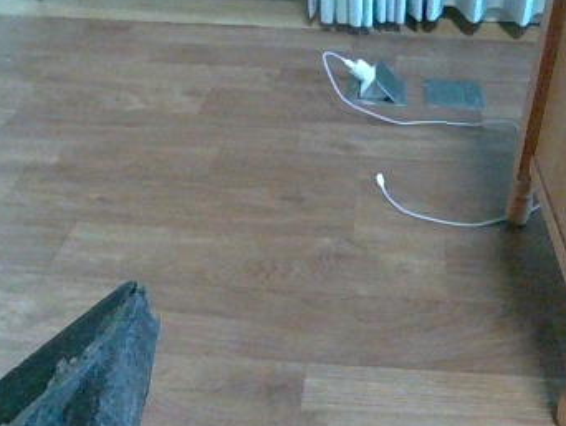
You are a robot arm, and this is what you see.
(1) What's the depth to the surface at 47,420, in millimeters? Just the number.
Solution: 75
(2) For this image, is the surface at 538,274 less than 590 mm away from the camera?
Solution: no
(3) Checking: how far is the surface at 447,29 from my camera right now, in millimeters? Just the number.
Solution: 1634
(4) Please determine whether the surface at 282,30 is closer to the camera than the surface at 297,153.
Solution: no
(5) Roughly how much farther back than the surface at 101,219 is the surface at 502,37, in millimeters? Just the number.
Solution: 564
